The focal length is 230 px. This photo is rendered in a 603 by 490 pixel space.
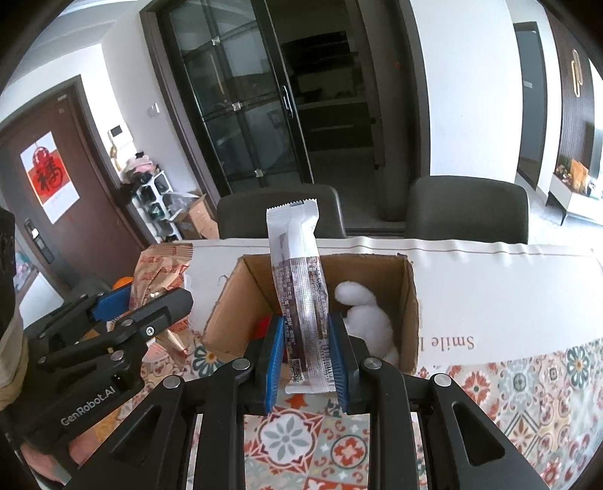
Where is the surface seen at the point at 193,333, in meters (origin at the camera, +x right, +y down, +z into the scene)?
(-0.240, 0.158, 0.440)

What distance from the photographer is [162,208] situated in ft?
5.173

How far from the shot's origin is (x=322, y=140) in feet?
9.344

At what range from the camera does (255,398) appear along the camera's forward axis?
0.065 metres

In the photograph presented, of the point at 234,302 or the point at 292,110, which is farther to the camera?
the point at 292,110

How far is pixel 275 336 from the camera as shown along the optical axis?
0.097 meters

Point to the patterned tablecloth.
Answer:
(528, 381)

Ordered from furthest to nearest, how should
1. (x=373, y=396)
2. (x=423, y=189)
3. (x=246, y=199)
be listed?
1. (x=246, y=199)
2. (x=423, y=189)
3. (x=373, y=396)

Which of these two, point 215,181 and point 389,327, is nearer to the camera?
point 389,327

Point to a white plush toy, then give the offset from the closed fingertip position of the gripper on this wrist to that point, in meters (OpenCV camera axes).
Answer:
(363, 314), offset (0.075, 0.035, 0.160)

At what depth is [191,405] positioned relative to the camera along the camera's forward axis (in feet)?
0.195

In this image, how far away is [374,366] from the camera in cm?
7.6

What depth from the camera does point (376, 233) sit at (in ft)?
5.302

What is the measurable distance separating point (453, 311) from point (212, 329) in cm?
38.7

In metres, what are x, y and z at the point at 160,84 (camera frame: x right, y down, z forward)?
(-0.979, -1.186, 1.005)

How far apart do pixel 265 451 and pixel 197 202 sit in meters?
1.708

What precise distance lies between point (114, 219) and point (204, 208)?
87.7 cm

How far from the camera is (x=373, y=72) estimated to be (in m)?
0.980

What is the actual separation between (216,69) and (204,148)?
60.6 cm
